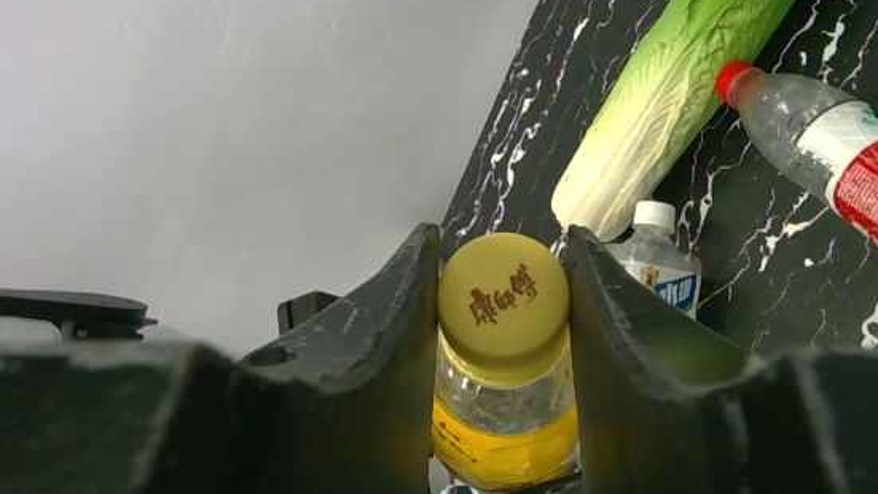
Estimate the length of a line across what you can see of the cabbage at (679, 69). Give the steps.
Physical size ≈ 6.9 cm
Edge pixels: (639, 43), (714, 92)
Apparent size = sqrt((714 - 639)^2 + (92 - 43)^2) = 90 px
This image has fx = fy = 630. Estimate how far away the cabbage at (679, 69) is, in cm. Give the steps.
Distance = focal length * physical size / apparent size = 630 * 6.9 / 90 = 48.3 cm
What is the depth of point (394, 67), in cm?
77.8
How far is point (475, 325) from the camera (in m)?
0.12
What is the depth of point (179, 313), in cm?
77.2
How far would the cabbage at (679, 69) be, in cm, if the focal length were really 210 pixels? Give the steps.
Distance = focal length * physical size / apparent size = 210 * 6.9 / 90 = 16.1 cm
